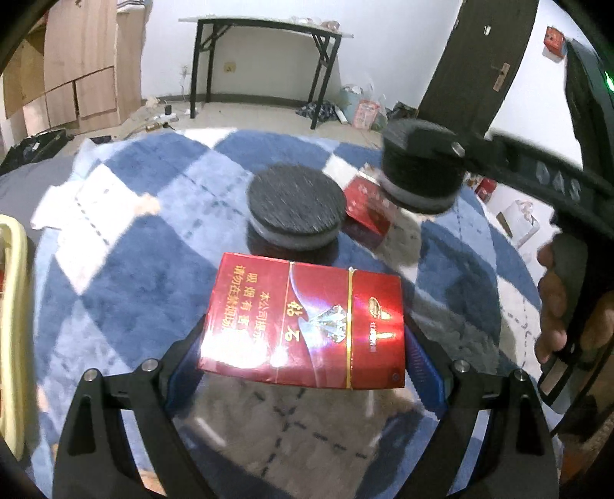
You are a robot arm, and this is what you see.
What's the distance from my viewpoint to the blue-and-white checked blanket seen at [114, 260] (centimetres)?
~15.0 cm.
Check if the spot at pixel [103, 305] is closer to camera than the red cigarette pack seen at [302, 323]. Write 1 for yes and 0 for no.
0
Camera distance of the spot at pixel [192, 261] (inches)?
~6.6 in.
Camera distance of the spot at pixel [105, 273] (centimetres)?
~14.2 cm.
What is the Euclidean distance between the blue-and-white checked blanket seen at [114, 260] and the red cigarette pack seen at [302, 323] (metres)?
~0.166 m.
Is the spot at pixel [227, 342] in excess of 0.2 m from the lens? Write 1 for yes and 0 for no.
0
